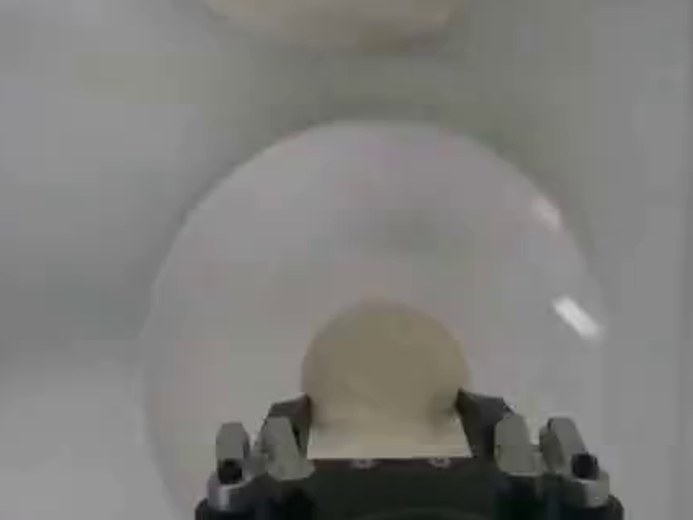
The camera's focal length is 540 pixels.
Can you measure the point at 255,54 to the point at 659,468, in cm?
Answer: 42.6cm
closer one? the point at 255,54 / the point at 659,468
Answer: the point at 255,54
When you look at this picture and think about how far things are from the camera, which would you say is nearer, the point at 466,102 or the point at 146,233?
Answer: the point at 146,233
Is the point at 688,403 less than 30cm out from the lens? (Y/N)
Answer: N
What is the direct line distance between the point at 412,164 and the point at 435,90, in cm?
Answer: 6.7cm
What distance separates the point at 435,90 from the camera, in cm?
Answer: 37.7cm
